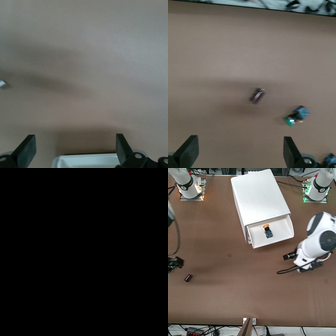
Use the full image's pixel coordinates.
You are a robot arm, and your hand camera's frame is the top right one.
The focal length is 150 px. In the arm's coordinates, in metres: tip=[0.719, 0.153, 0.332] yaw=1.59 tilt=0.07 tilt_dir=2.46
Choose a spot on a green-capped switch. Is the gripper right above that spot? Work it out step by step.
Green-capped switch: pixel (295, 115)
Spot straight below the gripper: (243, 98)
Offset right in the picture ≈ 0.179 m
Offset up in the picture ≈ -0.060 m
Picture right, in the arm's axes = (cos(yaw), sin(yaw)) = (cos(1.59), sin(1.59)) = (-0.019, 1.000)
Picture up, in the arm's axes = (-sin(yaw), cos(yaw)) = (-1.000, -0.019)
Move = offset right × picture right + offset up × picture up = 0.179 × (-0.019, 1.000) + (-0.060) × (-1.000, -0.019) = (0.057, 0.180) m
New position = tip + move = (0.719, 0.153) + (0.057, 0.180) = (0.776, 0.333) m
Length of the move = √(0.057² + 0.180²) = 0.189 m
Lined up (within 0.02 m)? 0.189 ≥ 0.02, so no
